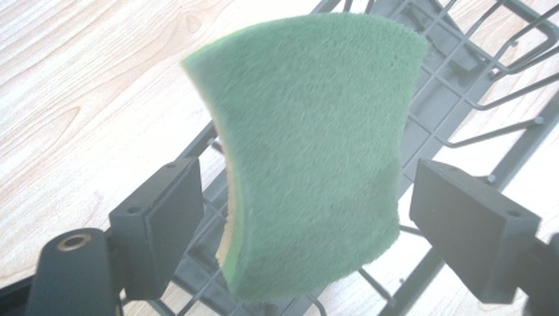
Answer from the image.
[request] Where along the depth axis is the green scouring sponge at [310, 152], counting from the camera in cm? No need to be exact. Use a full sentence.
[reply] From where the picture was taken, the green scouring sponge at [310, 152] is about 9 cm away.
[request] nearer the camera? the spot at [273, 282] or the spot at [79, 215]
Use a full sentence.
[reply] Out of the spot at [273, 282] and the spot at [79, 215], closest to the camera is the spot at [273, 282].
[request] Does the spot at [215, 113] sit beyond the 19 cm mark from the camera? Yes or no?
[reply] No.
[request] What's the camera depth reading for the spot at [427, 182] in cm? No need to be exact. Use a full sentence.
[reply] From the viewpoint of this photo, the spot at [427, 182] is 9 cm away.
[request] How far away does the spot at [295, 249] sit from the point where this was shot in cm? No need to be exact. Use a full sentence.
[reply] In camera coordinates, the spot at [295, 249] has a depth of 10 cm.
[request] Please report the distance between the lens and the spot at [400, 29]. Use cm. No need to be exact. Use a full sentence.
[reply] The spot at [400, 29] appears at a camera distance of 9 cm.
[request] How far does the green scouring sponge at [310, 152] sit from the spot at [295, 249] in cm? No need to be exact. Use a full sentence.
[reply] Measured in 3D, the distance from the spot at [295, 249] to the green scouring sponge at [310, 152] is 4 cm.
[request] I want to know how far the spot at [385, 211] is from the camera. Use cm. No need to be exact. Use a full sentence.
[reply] The camera sees the spot at [385, 211] at a depth of 10 cm.
